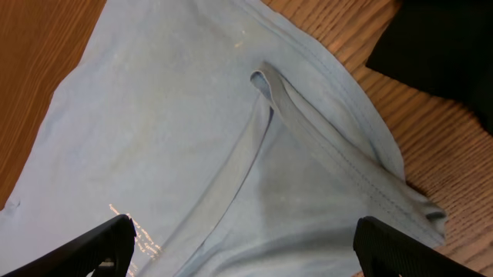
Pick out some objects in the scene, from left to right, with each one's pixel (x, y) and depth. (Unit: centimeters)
1. light blue cloth: [233, 142], 21.8 cm
2. black cloth: [443, 48], 15.4 cm

